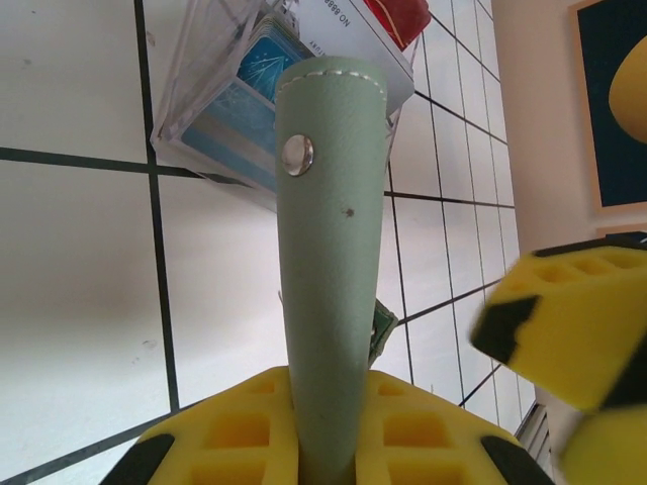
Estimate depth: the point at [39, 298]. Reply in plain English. 13 cm or so.
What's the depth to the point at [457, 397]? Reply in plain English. Looks like 38 cm.
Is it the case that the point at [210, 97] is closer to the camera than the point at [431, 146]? Yes
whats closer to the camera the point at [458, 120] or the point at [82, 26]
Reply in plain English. The point at [82, 26] is closer.
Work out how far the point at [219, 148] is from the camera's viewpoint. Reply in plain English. 17 cm or so.
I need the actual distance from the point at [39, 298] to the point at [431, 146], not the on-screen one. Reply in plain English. It comes to 35 cm.
